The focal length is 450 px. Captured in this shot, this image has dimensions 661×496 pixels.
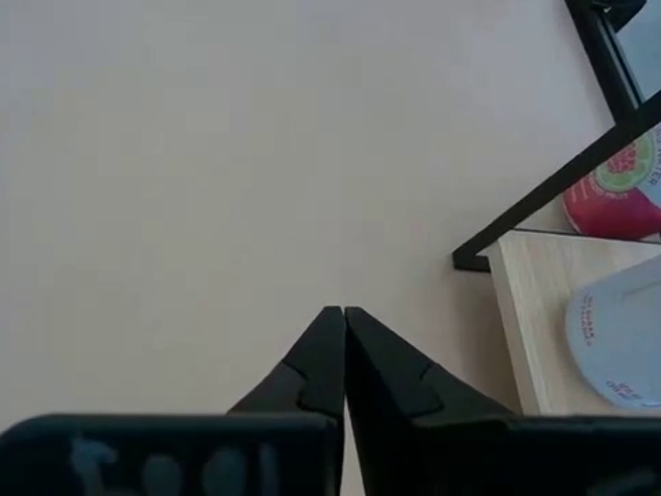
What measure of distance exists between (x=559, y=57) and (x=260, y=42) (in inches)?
11.62

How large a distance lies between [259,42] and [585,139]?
28.4cm

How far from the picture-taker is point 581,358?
0.738ft

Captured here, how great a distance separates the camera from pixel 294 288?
0.811 ft

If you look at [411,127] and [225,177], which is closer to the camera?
[225,177]

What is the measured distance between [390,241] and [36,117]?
22.0cm

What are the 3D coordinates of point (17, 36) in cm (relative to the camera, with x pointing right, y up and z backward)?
(-19.3, 13.0, -26.1)

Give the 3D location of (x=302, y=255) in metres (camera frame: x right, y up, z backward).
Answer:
(-0.017, -0.004, -0.258)

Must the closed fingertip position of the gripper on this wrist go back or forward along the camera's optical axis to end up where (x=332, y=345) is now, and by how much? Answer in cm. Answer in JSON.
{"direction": "back", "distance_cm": 2.7}

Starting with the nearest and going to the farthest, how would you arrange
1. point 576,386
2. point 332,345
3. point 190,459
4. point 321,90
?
point 190,459 < point 332,345 < point 576,386 < point 321,90

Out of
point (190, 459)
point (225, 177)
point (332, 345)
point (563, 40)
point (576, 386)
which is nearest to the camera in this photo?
point (190, 459)

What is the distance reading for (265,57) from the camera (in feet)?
1.045

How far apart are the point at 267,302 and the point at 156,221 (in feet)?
0.248

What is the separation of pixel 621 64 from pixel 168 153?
0.428m

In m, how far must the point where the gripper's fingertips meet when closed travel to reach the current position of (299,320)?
0.134

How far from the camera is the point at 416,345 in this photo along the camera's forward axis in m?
0.256

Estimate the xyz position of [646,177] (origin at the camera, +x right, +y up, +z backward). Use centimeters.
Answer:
(19.5, 4.4, -28.7)

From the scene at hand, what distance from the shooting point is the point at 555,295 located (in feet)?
0.819

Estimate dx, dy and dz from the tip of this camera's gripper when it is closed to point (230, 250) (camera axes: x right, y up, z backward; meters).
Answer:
(-0.060, 0.018, -0.136)

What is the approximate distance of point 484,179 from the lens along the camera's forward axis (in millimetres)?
333

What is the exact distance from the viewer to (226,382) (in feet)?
0.702

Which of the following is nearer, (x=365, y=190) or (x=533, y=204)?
(x=533, y=204)

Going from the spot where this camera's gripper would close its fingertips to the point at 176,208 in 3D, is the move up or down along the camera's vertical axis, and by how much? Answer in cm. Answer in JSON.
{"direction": "up", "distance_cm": 4.1}

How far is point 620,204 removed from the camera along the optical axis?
0.303m

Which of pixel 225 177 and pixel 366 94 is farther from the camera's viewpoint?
pixel 366 94

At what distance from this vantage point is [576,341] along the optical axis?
227 millimetres

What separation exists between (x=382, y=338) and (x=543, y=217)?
0.945 ft
